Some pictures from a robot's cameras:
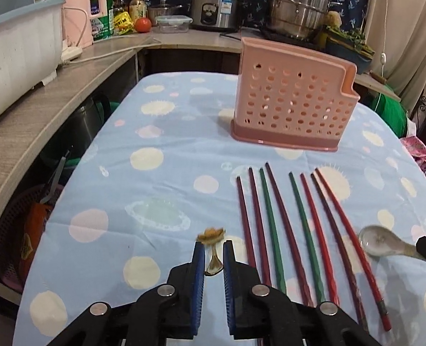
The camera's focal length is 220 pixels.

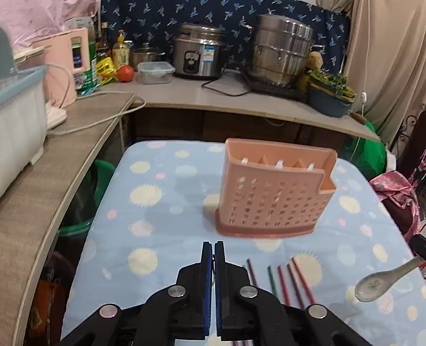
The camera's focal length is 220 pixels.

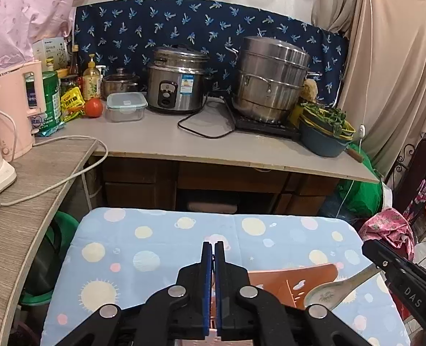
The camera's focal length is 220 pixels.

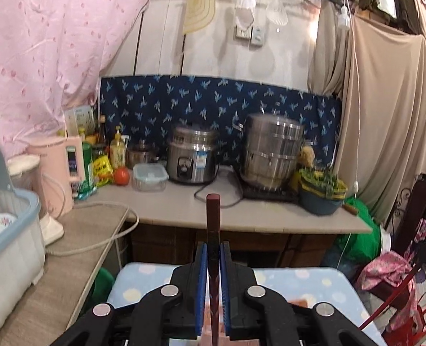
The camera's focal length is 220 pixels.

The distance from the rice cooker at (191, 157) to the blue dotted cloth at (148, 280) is 23in.
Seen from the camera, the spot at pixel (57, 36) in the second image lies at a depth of 17in.
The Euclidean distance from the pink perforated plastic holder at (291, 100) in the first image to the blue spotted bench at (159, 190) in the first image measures 8in.
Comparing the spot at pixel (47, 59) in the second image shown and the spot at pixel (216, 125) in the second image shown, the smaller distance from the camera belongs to the spot at pixel (47, 59) in the second image shown.
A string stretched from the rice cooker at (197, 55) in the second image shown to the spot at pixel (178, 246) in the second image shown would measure 33in.
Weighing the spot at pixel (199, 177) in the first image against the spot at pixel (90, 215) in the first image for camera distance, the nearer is the spot at pixel (90, 215) in the first image.
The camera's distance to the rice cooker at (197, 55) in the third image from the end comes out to 34in.
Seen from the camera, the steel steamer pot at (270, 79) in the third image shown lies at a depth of 28in.
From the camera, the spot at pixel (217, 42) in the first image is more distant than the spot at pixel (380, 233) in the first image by 19in.
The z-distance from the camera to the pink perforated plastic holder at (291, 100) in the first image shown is 11in.
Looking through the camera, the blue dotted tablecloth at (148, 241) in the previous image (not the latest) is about 16in away.
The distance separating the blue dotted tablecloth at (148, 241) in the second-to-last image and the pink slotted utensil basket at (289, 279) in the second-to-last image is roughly 11in.
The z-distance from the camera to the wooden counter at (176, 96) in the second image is 30in.
